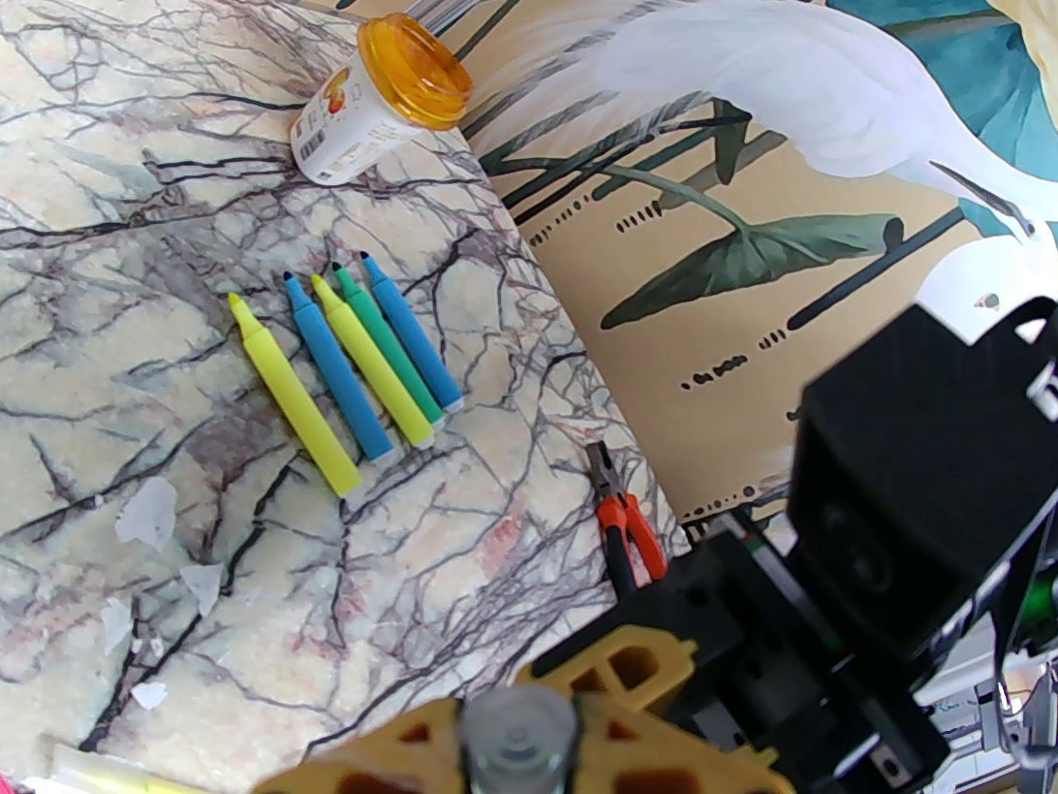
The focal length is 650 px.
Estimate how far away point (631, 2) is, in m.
0.606
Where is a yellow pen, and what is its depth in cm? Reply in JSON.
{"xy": [265, 351], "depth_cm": 30.6}
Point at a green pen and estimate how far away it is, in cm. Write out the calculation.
Position in the image: (360, 300)
Endpoints: (334, 263), (443, 421)
Size in the image = √((443 − 334)² + (421 − 263)²) = 192 px
Physical size ≈ 11.9 cm
Depth = focal length × physical size / size in the image = 650 × 11.9 / 192 = 40.3 cm
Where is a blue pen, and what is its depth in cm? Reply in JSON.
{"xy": [313, 327], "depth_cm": 34.2}
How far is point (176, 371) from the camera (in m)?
0.269
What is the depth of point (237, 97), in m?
0.377
